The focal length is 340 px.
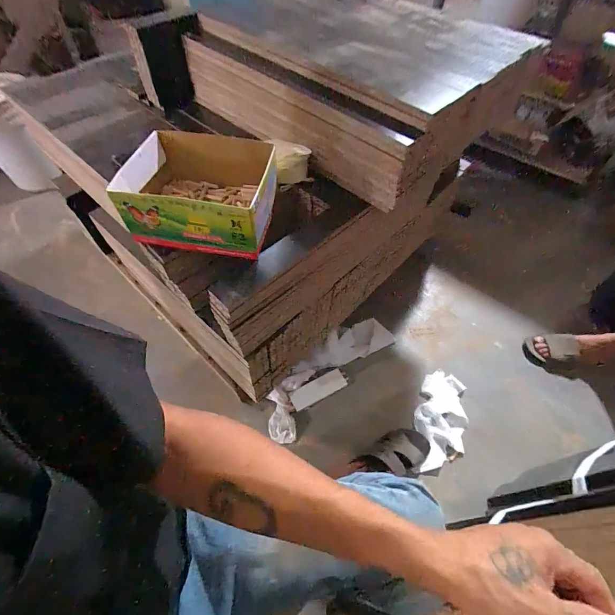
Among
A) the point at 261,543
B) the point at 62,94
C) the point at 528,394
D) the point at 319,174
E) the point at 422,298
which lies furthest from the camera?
the point at 422,298

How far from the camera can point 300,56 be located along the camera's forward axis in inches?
26.05

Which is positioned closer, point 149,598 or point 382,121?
point 149,598

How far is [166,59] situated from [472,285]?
1.23 meters

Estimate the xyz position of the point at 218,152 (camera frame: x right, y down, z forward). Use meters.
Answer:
(-0.172, -0.301, 0.654)

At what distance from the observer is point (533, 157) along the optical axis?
1.32 m

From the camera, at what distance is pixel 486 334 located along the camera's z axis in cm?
122.5

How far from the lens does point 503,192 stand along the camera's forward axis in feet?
4.82

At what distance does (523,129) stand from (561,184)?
1.010 feet

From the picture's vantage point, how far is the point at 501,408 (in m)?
1.05

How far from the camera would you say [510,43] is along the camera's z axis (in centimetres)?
66.3

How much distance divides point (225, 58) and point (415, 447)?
1073 millimetres

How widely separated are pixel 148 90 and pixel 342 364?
0.94 metres

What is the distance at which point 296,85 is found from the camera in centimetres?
66.6

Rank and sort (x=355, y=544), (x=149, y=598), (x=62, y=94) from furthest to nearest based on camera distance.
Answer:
(x=62, y=94) → (x=149, y=598) → (x=355, y=544)

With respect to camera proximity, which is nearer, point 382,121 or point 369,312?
point 382,121

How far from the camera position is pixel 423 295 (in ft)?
4.10

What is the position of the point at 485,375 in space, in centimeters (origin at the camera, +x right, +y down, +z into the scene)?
(60.4, 23.0, 113.3)

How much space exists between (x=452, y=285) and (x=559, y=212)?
62.4 centimetres

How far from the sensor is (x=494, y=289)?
51.49 inches

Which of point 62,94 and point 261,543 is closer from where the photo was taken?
point 261,543

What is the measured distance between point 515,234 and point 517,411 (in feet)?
2.70

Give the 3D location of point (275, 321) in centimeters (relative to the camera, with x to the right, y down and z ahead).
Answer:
(-6.8, 3.0, 73.2)
